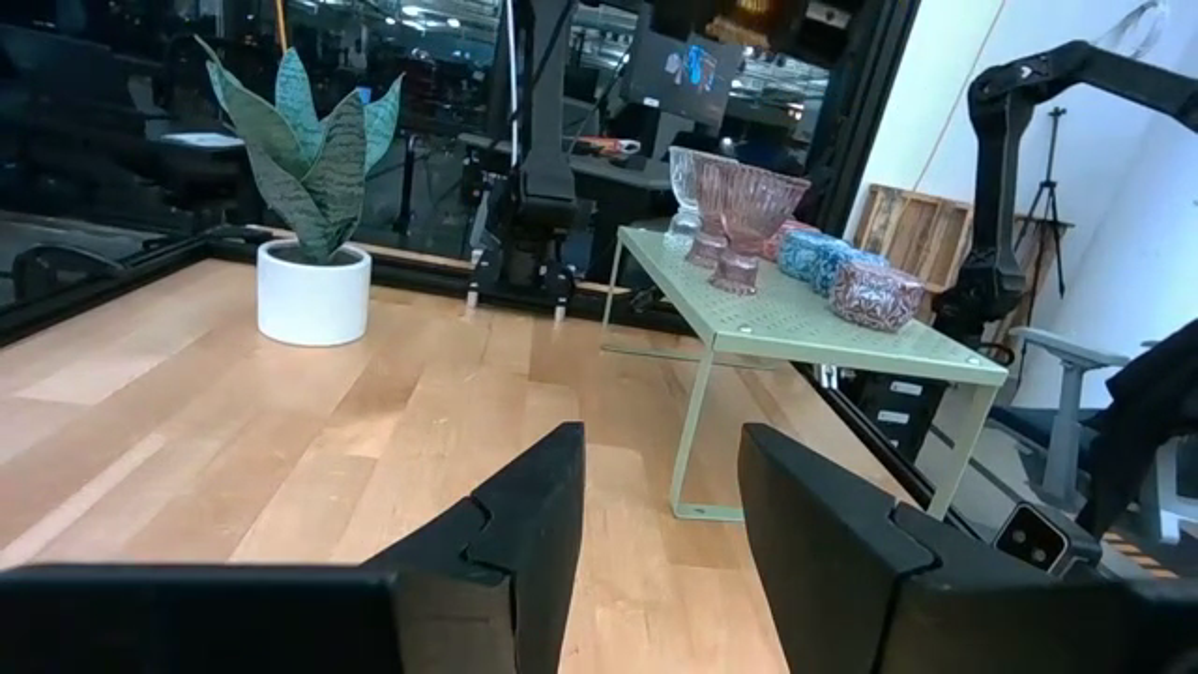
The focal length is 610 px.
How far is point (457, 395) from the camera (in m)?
0.51
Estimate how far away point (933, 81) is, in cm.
342.4
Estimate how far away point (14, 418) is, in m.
0.37
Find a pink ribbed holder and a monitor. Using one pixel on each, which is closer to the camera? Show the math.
Pink ribbed holder: at (875, 291), depth ≈ 43.1 cm
Monitor: at (680, 75), depth ≈ 129.4 cm
Depths: 43.1 < 129.4
Closer to the camera: pink ribbed holder
